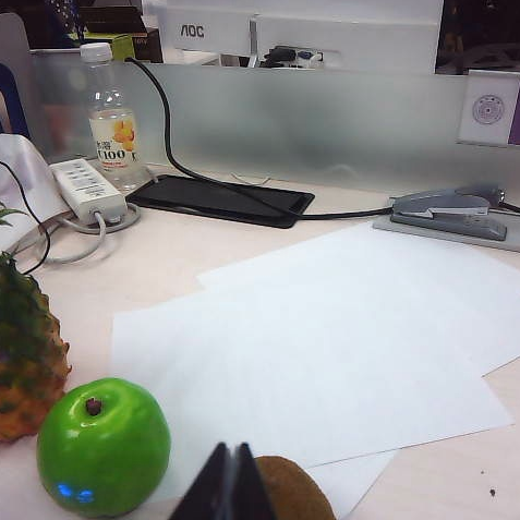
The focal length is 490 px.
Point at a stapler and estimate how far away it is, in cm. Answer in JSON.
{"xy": [451, 210], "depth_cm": 59.2}
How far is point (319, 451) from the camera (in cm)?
34.5
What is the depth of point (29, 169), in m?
0.66
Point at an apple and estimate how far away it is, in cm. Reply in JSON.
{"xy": [103, 446], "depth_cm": 28.2}
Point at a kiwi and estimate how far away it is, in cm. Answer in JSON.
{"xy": [299, 491], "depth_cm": 27.2}
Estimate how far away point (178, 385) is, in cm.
40.3
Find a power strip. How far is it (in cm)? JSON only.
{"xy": [87, 190], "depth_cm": 64.4}
